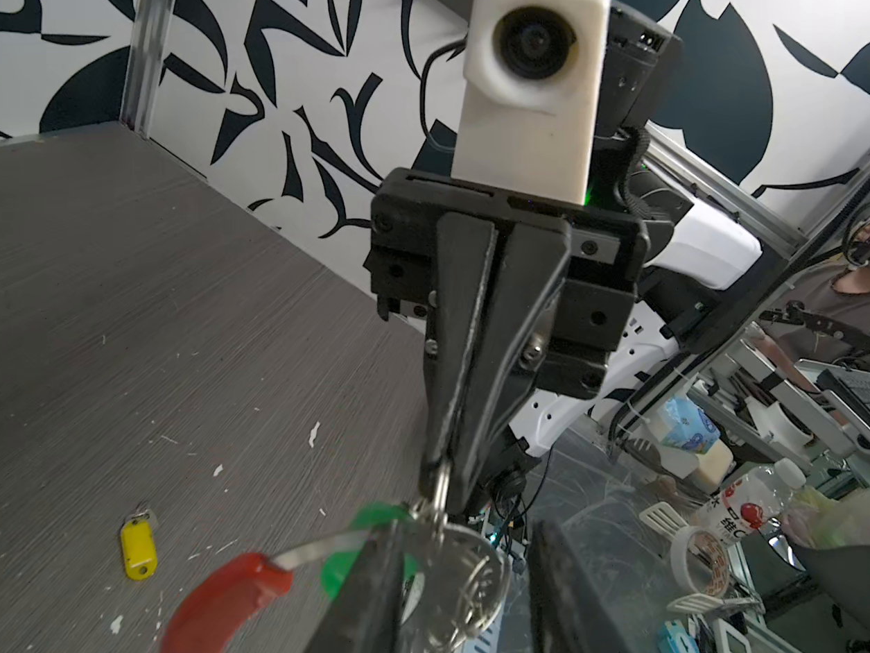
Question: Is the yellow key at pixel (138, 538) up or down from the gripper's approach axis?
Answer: Down.

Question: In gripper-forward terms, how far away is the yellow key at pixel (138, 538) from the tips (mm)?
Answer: Approximately 206 millimeters.

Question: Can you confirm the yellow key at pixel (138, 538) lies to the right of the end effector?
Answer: Nope.

